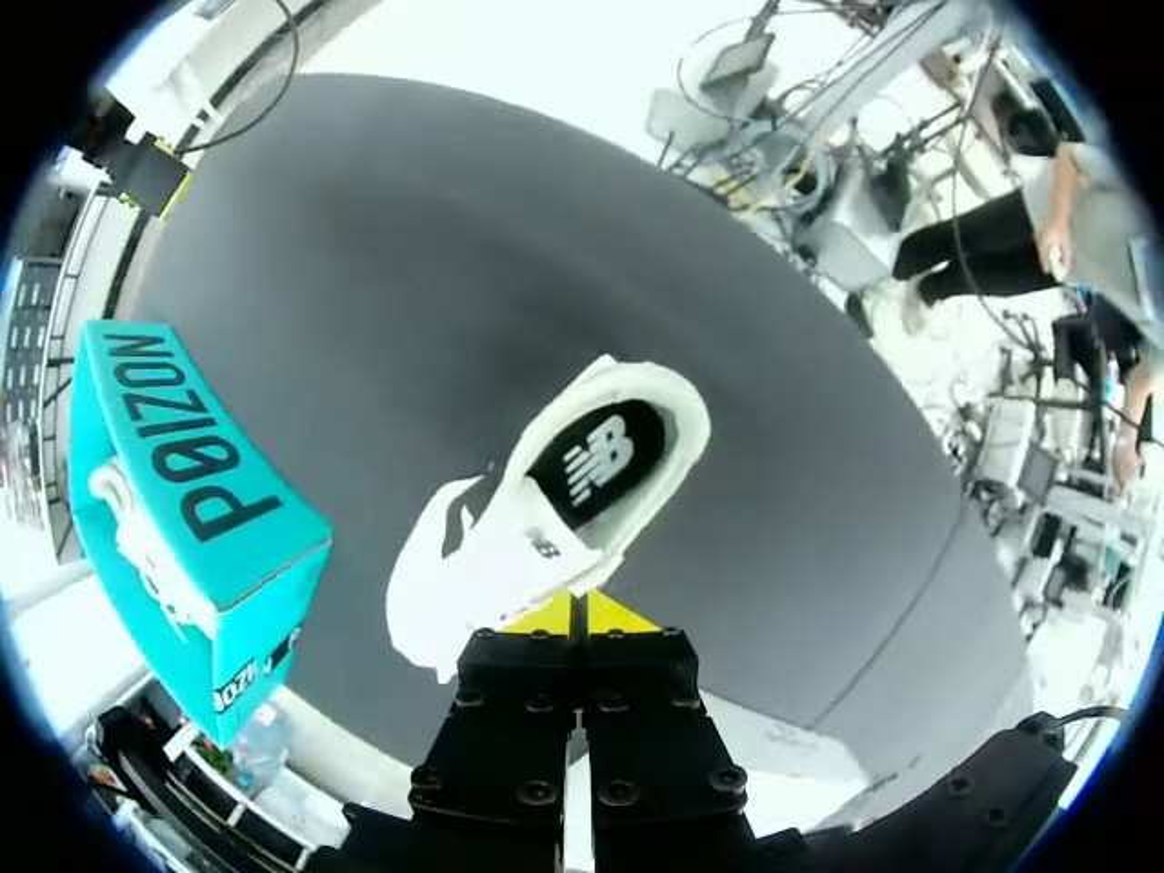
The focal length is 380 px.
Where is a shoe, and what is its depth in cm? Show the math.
Pixel: (528, 528)
Edge pixels: (504, 468), (603, 587)
Span in pixels = √((603 − 504)² + (587 − 468)²) = 155 px
True span ≈ 8.5 cm
Depth = focal length × true span ÷ span in pixels = 380 × 8.5 ÷ 155 = 20.8 cm
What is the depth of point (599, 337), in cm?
27.4
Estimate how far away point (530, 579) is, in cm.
19.8
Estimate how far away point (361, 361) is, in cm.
27.0
